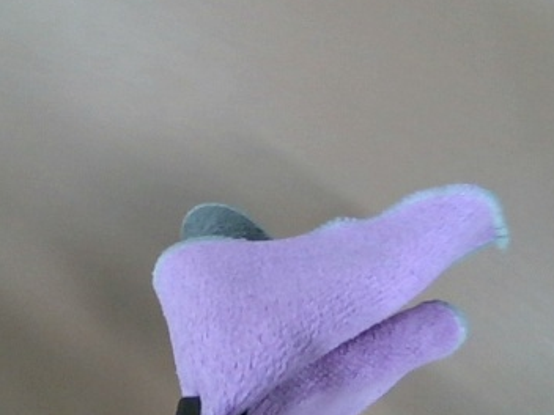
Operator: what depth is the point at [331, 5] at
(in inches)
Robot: about 19.1 inches
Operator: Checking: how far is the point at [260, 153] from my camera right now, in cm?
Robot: about 48.3 centimetres
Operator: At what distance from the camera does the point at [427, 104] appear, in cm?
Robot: about 46.5 centimetres
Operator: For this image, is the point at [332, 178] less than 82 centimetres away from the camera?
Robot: yep
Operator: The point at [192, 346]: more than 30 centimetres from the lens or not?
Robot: nope
